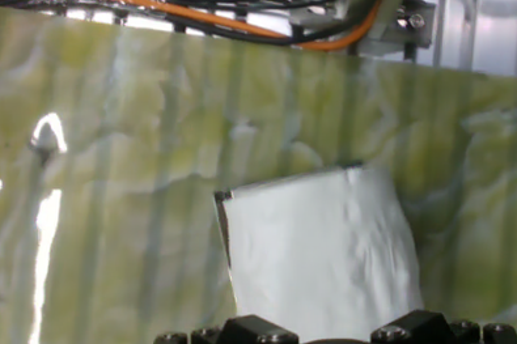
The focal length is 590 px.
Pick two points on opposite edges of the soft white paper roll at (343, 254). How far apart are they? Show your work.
True span ≈ 10.1 cm
Edges: (229, 276), (414, 241)
Apparent span = √((414 − 229)² + (276 − 241)²) = 188 px
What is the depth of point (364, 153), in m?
0.406
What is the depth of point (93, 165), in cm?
39.5
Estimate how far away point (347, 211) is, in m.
0.292
